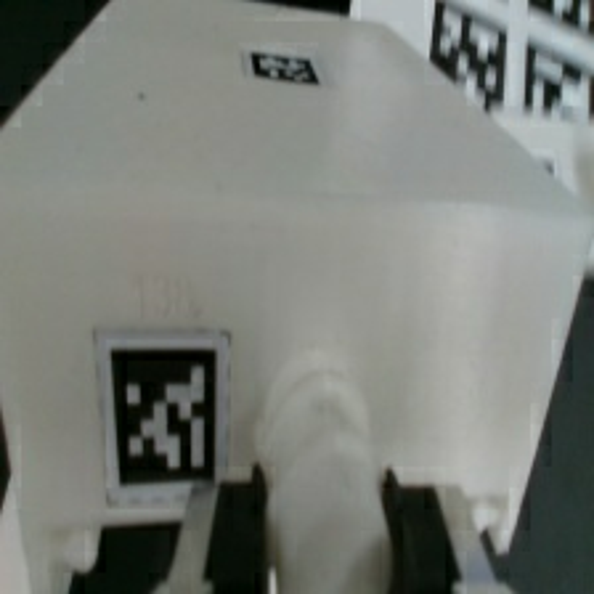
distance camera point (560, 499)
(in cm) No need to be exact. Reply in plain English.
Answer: Along the camera's viewing axis, point (560, 499) is 21 cm out.
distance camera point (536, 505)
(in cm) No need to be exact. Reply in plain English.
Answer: Along the camera's viewing axis, point (536, 505) is 21 cm out.
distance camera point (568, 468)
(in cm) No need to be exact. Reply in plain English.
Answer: Along the camera's viewing axis, point (568, 468) is 22 cm out.
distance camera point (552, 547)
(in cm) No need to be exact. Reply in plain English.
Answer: Along the camera's viewing axis, point (552, 547) is 21 cm out.
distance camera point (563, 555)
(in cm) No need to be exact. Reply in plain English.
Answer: Along the camera's viewing axis, point (563, 555) is 21 cm out.
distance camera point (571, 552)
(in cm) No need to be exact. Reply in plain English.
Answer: Along the camera's viewing axis, point (571, 552) is 21 cm out.
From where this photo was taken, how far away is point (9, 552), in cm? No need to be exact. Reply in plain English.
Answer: Point (9, 552) appears at a camera distance of 16 cm.
